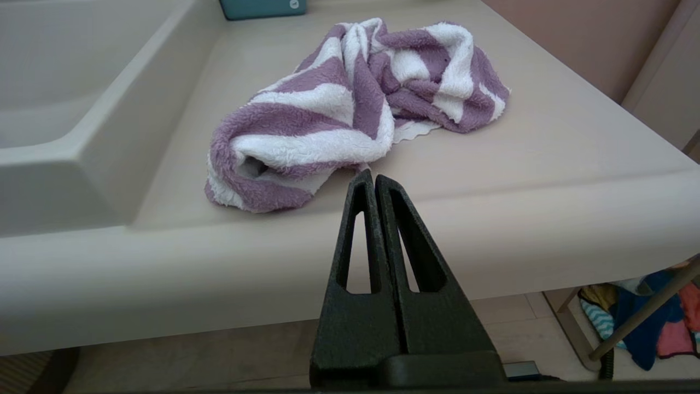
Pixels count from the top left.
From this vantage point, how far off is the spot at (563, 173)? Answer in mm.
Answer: 237
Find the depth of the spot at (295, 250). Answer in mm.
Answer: 206
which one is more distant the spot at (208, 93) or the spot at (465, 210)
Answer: spot at (208, 93)
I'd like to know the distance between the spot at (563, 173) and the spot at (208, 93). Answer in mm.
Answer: 306
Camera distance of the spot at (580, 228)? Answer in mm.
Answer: 214
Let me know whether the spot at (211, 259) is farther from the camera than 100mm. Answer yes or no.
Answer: Yes
